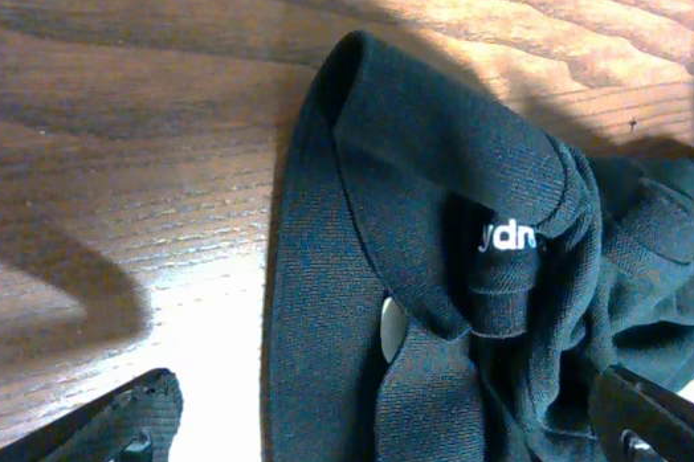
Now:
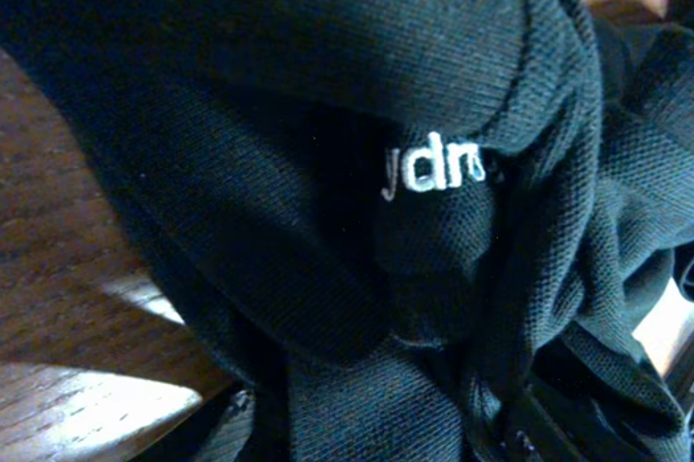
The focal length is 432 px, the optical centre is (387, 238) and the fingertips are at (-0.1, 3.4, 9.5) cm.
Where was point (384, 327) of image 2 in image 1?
[465, 323]
